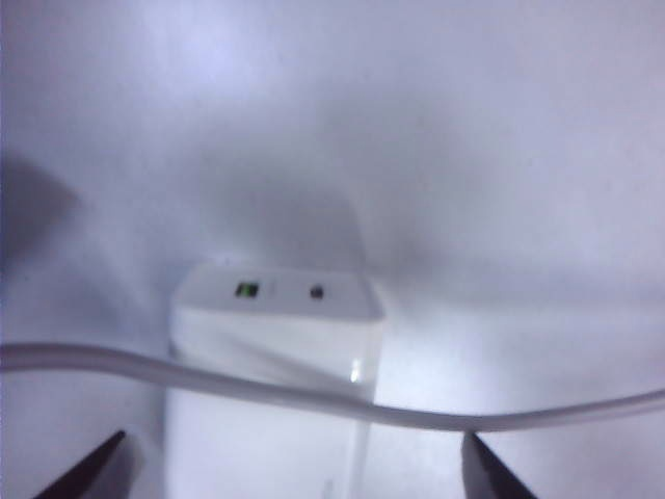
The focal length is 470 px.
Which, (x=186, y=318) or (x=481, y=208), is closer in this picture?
(x=186, y=318)

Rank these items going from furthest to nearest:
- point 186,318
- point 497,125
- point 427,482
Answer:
point 427,482 > point 497,125 > point 186,318

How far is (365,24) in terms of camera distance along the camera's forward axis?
110 millimetres

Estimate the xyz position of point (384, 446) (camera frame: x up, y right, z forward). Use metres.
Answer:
(-0.059, 0.013, 0.142)

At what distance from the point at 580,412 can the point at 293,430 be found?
0.299 feet

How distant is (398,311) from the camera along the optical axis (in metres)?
0.130

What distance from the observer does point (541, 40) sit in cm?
11.3

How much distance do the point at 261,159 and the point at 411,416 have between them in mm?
85

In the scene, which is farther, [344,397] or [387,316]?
[387,316]

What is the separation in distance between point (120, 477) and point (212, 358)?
33mm

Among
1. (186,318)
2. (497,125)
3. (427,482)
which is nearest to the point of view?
(186,318)

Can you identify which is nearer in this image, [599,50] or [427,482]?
[599,50]

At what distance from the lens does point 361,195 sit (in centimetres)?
12.1

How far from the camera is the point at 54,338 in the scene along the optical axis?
12.7 centimetres

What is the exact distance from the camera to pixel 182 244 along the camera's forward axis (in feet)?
0.400

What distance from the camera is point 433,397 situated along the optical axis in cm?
13.8

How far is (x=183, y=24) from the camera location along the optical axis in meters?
0.108

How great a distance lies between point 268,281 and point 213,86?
0.048m

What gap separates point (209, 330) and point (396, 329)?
55 mm

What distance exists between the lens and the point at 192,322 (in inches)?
3.79

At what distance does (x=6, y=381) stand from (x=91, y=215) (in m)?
0.054

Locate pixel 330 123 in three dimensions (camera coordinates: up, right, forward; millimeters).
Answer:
(31, -3, 116)

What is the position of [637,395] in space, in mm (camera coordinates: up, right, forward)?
(-43, 89, 142)
